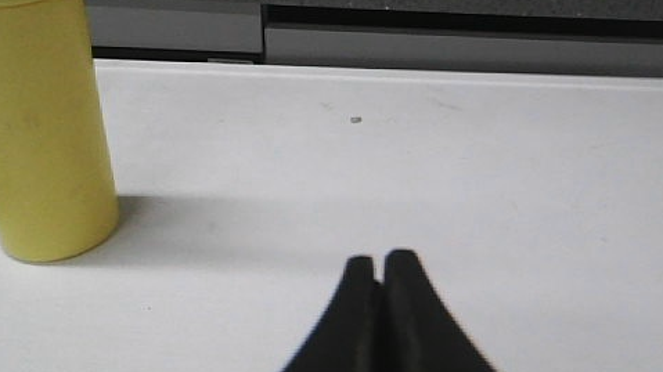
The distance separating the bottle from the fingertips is 0.248 m.
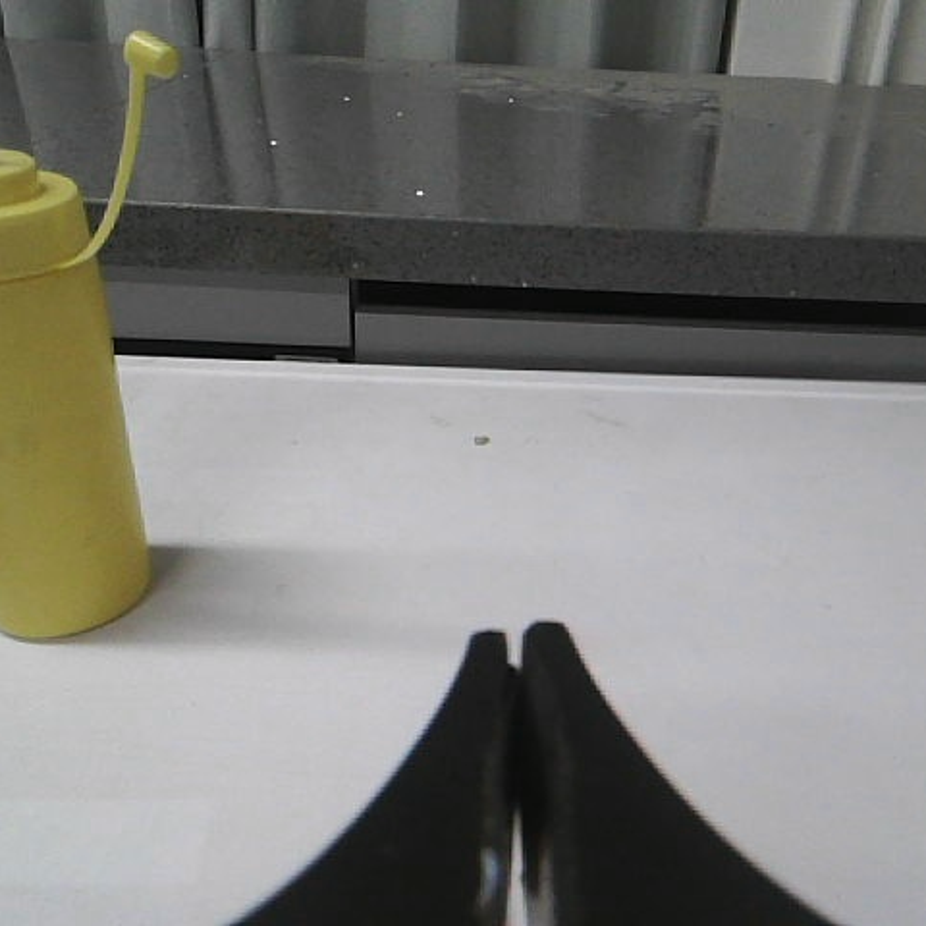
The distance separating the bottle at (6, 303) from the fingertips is 0.250 m.
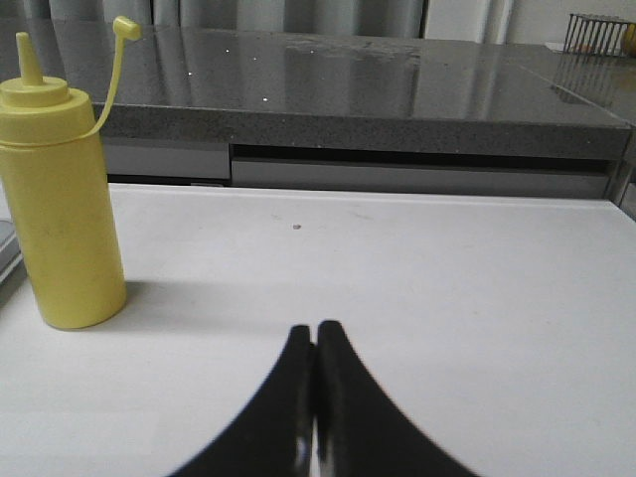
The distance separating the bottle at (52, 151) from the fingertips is 0.249 m.
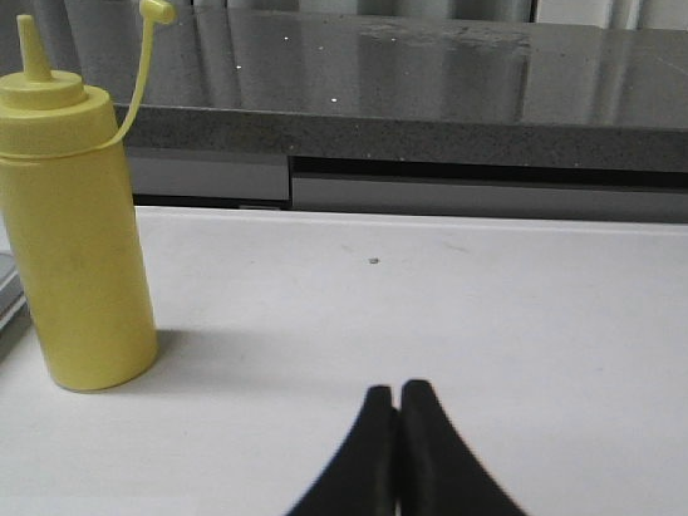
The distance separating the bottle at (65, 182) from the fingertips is 0.249 m.
